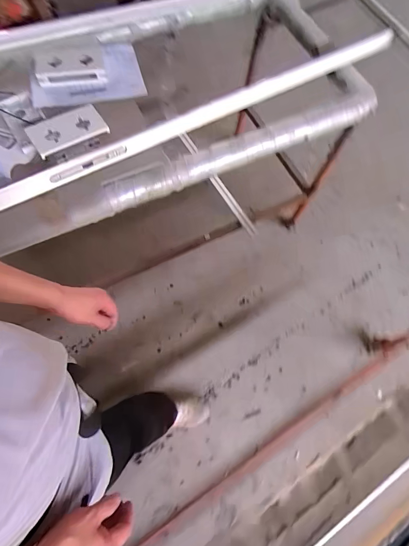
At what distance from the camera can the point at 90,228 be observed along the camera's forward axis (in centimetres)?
169.5

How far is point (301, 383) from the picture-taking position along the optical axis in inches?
59.97

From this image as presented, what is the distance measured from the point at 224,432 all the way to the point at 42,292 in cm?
110.8

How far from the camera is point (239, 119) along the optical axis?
1.723 meters

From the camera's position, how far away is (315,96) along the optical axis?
121.6 cm

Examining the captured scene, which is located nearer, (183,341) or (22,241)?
(22,241)

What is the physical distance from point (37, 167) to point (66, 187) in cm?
8.9

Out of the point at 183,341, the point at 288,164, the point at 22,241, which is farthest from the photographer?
the point at 183,341

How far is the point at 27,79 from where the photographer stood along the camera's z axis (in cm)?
90.9

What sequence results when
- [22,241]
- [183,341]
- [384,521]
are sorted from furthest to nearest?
[183,341]
[22,241]
[384,521]

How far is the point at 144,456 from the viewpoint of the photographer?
1.370 meters

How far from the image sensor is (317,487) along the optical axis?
0.687 meters

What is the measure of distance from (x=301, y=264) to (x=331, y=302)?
234 mm

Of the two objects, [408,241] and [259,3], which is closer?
[259,3]

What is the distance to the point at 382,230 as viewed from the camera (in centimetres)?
185.6

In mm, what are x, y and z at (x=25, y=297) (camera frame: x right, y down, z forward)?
(-298, 40, 572)

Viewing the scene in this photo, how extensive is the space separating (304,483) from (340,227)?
4.592ft

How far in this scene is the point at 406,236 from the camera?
6.023 feet

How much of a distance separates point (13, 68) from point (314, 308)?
1.478 meters

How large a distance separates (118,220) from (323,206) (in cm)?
105.8

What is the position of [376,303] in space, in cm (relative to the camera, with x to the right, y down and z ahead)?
(85.9, 15.1, 171.5)

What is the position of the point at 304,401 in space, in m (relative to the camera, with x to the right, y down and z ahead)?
(0.433, 0.556, 1.483)

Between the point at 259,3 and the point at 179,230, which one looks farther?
the point at 179,230
